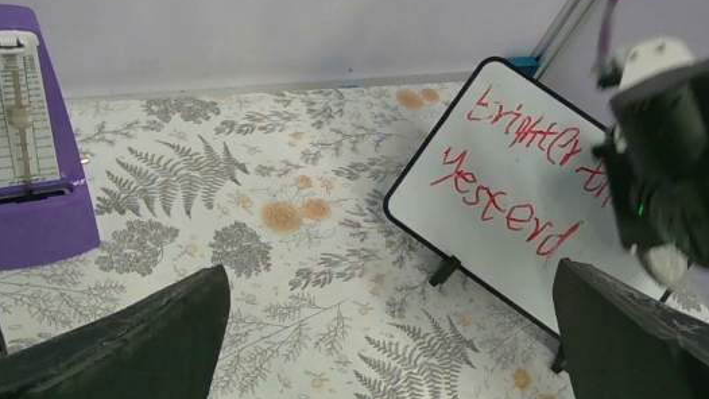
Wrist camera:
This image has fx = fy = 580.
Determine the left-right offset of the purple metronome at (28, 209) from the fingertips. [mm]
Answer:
left by 273
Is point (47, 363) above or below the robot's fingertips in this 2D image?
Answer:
below
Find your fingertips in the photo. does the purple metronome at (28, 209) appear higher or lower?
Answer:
higher
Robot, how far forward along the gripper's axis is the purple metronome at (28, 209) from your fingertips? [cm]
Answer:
18.8
